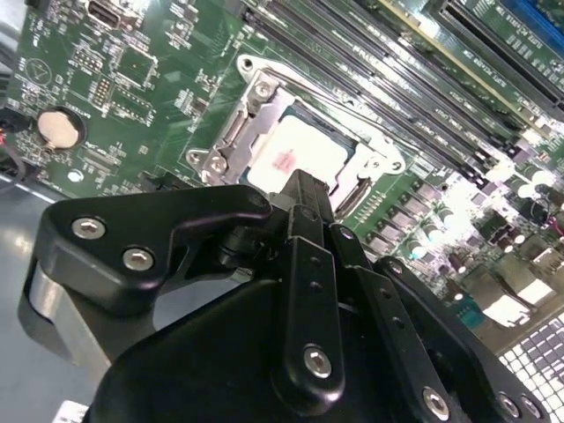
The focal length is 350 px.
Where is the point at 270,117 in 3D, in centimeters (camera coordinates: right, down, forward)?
(-0.5, -4.5, 17.3)

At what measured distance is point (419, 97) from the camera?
6.80 inches

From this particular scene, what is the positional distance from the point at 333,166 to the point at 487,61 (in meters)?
0.088

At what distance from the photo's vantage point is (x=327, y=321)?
0.075 m

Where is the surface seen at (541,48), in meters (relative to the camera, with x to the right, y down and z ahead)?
(0.122, -0.075, 0.162)

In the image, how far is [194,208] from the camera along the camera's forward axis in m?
0.095

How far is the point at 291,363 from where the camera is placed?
2.43 inches

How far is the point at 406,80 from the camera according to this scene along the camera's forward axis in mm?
169

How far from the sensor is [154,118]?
0.182 metres

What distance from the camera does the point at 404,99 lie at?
6.83 inches

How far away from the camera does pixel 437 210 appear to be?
0.205m

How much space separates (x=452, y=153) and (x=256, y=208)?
0.128 m

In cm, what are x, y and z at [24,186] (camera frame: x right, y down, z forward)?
(-14.4, -1.3, 19.4)

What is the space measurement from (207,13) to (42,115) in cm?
9.9

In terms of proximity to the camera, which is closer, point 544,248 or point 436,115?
point 436,115

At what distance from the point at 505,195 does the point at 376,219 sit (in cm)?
7.4

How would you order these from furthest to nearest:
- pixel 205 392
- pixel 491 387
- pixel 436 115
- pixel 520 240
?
1. pixel 520 240
2. pixel 436 115
3. pixel 491 387
4. pixel 205 392

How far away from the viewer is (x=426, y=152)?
18.7 cm

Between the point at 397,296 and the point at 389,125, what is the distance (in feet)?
0.361

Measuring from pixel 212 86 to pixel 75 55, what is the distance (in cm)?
6.8

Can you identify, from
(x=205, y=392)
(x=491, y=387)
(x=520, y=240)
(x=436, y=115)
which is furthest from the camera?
(x=520, y=240)

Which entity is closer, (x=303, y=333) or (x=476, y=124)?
(x=303, y=333)

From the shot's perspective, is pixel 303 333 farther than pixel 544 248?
No
